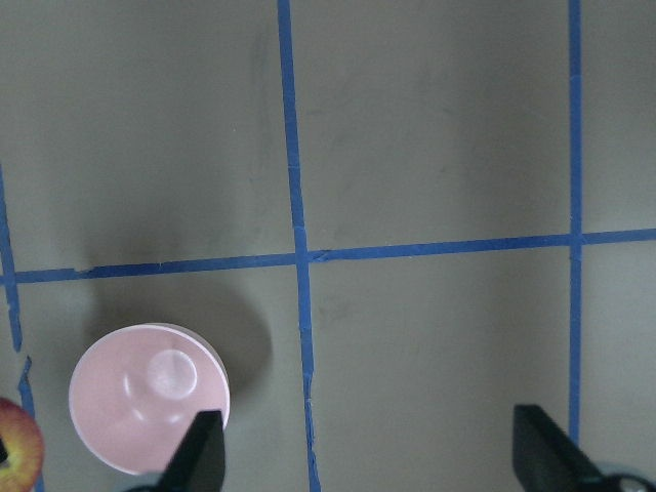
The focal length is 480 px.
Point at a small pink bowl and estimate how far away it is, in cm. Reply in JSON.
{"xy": [141, 381], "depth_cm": 41.1}
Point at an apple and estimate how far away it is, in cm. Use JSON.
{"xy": [22, 440], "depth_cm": 32.0}
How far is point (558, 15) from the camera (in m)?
0.383
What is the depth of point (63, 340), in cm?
40.5
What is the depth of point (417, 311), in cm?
40.9
